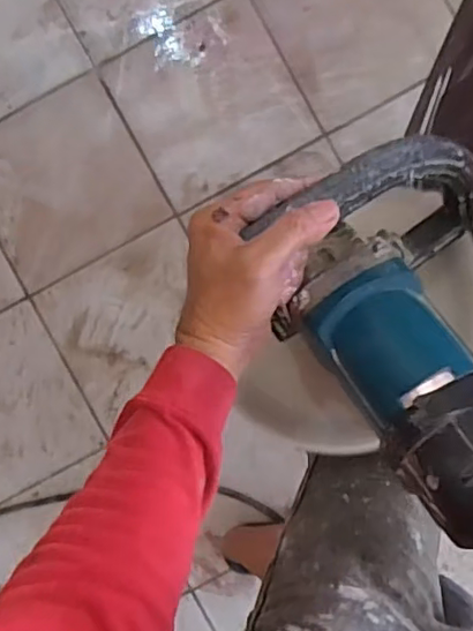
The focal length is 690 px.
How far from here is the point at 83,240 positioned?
1.218 metres

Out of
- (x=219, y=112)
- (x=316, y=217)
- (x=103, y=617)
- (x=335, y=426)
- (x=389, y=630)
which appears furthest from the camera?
(x=219, y=112)

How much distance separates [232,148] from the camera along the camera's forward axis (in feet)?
3.989

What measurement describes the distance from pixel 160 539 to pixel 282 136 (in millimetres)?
925

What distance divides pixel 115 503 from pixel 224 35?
1014 mm

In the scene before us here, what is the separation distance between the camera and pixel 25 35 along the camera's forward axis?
1234mm

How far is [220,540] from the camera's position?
1220 mm

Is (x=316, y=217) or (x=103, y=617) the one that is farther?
(x=316, y=217)

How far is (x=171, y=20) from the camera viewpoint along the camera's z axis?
121.0 cm

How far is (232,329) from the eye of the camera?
1.397 ft

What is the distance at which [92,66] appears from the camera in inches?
48.32

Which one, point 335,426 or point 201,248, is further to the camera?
point 335,426

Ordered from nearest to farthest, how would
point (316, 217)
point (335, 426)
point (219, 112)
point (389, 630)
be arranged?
point (316, 217) → point (389, 630) → point (335, 426) → point (219, 112)

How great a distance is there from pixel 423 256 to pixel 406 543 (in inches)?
8.89

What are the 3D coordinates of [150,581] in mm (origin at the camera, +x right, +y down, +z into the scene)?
(-46, 143, 378)

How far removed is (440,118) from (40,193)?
2.652ft

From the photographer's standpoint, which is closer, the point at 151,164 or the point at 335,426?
the point at 335,426

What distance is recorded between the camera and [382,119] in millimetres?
1160

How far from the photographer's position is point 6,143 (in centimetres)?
125.1

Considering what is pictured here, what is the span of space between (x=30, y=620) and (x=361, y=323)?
274mm

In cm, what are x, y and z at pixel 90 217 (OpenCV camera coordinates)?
(-25.2, -17.1, 121.9)

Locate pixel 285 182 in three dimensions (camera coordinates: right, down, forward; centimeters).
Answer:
(3.2, -8.6, 44.5)

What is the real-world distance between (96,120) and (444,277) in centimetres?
86.1
